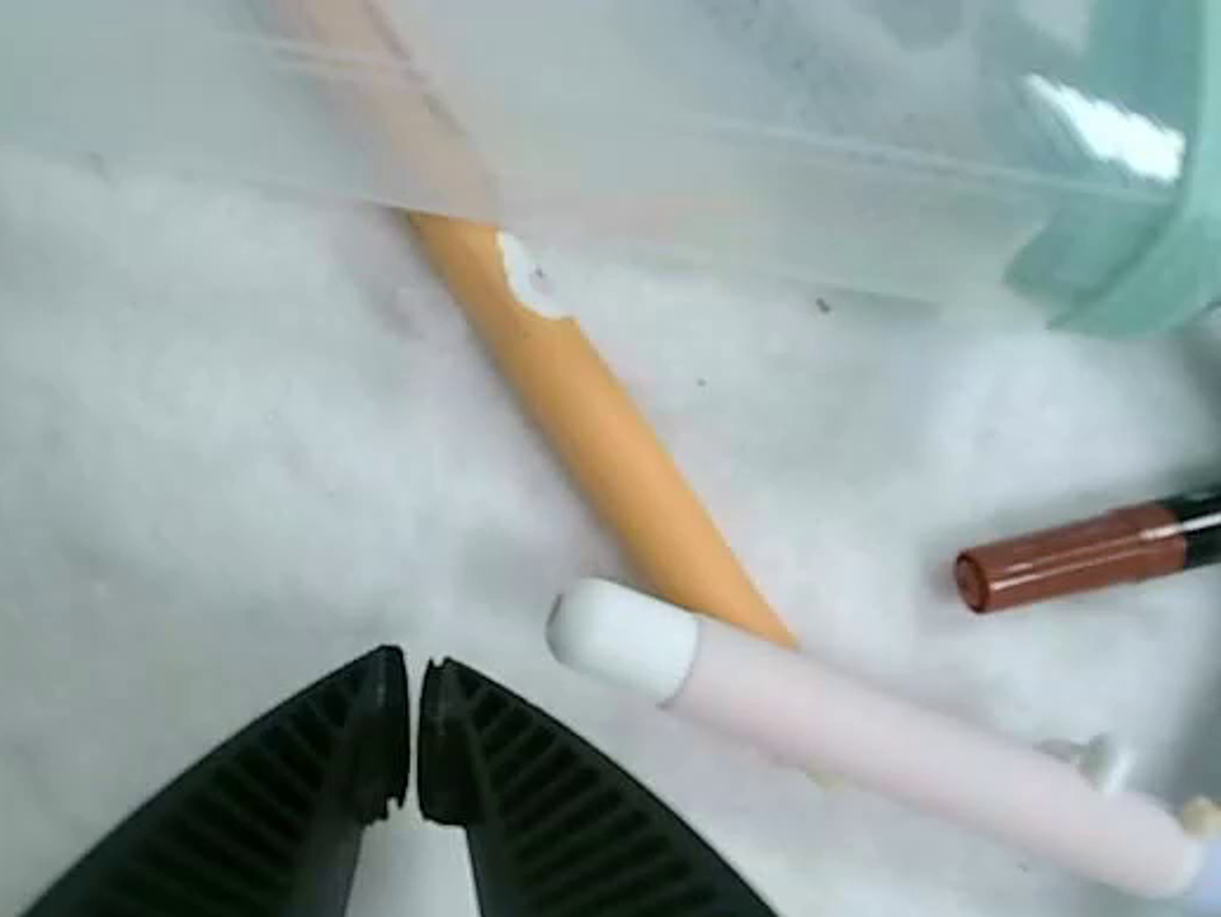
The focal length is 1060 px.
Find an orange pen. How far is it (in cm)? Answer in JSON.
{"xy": [585, 413], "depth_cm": 15.3}
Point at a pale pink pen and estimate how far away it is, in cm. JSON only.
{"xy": [868, 736], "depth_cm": 14.4}
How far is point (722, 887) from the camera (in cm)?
9.7
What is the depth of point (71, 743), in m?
0.16
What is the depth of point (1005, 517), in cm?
16.1
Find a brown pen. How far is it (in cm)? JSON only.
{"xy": [1092, 545], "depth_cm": 15.5}
